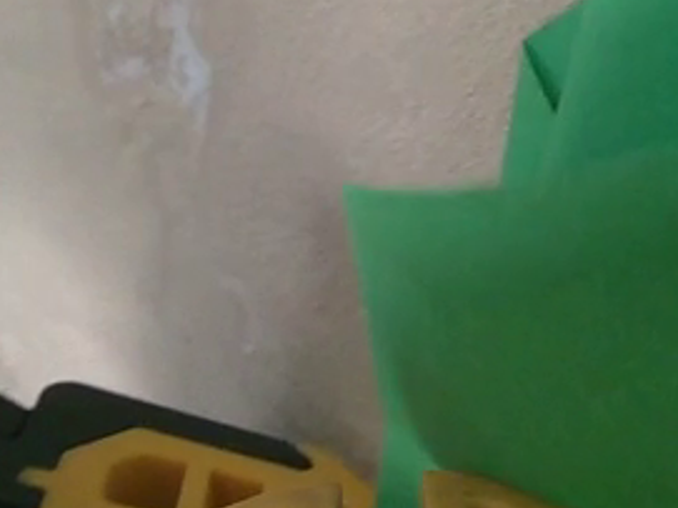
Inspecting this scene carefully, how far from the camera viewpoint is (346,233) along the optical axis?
14.5 cm

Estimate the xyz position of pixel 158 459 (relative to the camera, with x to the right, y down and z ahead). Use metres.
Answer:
(-0.024, 0.027, 0.137)

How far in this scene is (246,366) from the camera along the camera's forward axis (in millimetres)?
175

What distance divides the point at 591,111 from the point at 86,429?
0.083 metres

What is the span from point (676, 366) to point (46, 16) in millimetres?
169

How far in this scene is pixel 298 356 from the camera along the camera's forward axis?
0.162m

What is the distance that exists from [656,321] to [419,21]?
0.058m

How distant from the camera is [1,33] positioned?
0.231m

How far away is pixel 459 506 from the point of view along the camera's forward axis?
3.33 inches

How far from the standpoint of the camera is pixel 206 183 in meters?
0.173

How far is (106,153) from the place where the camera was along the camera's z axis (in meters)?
0.201

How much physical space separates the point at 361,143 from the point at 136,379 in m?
0.096

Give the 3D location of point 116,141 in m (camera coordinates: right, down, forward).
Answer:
(-0.044, -0.023, 0.196)

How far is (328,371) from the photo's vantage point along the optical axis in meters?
0.157

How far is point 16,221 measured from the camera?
24.8cm

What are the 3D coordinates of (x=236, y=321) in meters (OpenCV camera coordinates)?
(-0.018, 0.012, 0.175)

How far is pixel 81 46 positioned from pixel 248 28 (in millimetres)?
60

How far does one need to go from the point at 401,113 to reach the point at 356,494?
5.5 centimetres
